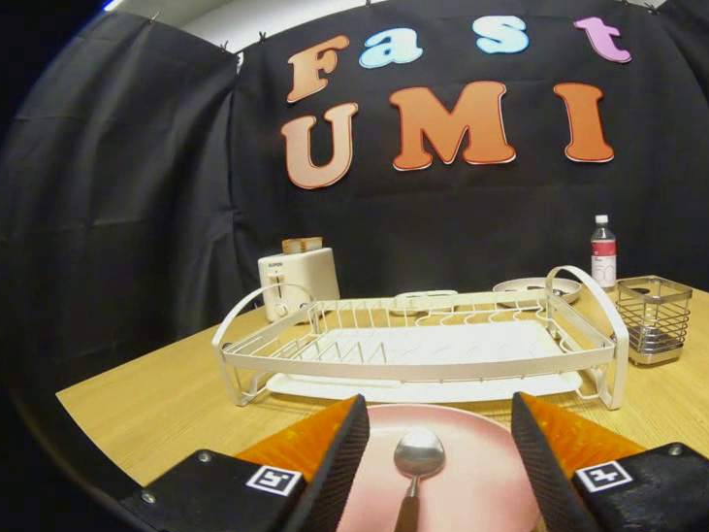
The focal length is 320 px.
Input: Quick one: depth of the point at <324, 263>? No need to be exact. Don't use digits.
Output: Seven hundred twenty-two millimetres
Input: Give me the depth of the point at <692, 218>. No need to be exact. Don't use digits.
Output: Five hundred four millimetres
Input: Depth of the point at <339, 244> from the viewer? No need to be exact. Don't use digits.
Output: Nine hundred fifty-two millimetres
Input: Estimate depth: the pink plate at pixel <476, 499>. No need to be exact. Don't use digits.
Output: One hundred thirty-seven millimetres
Input: which one is more distant the dish rack at pixel <418, 349> or the point at <565, 52>
Output: The point at <565, 52>
